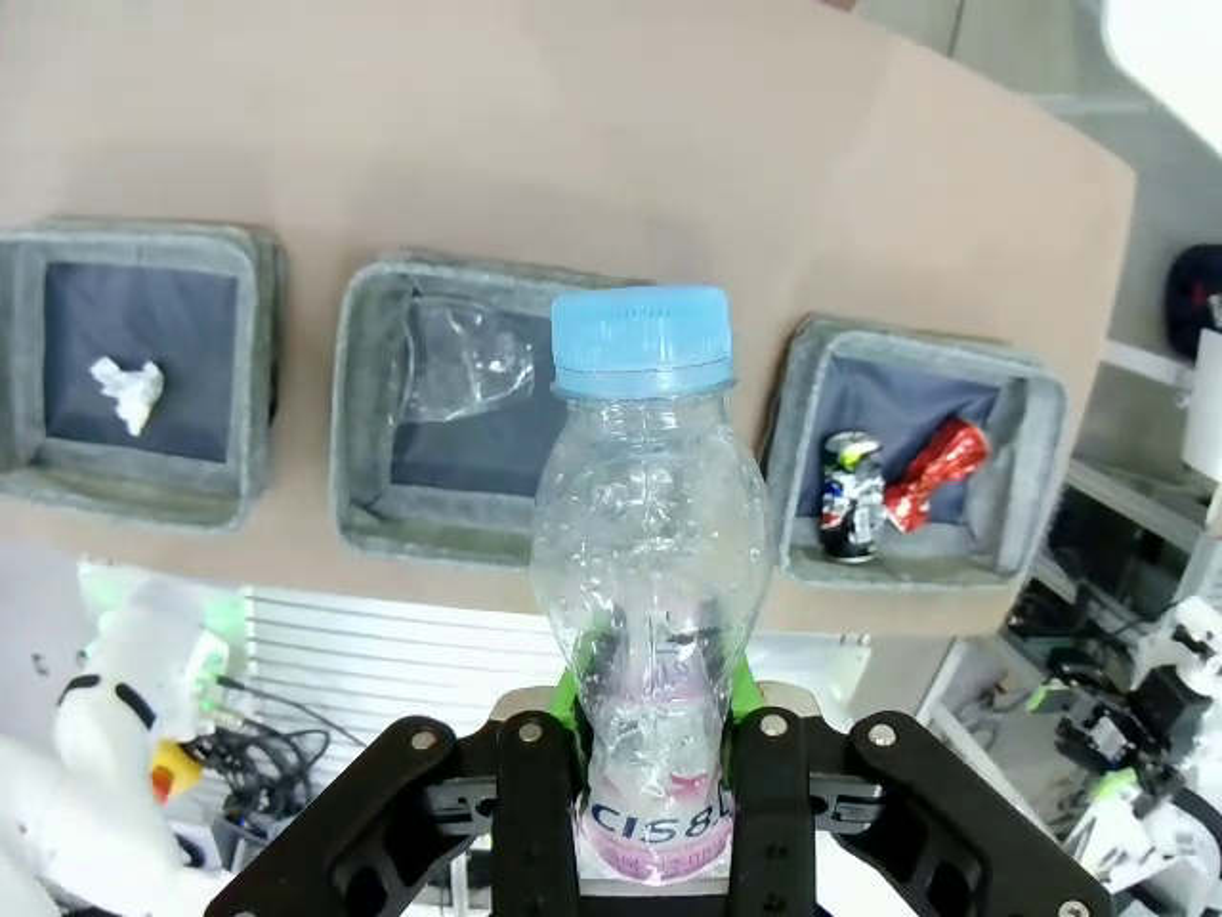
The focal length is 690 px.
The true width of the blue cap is 0.017 meters.
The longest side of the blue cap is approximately 0.028 meters.
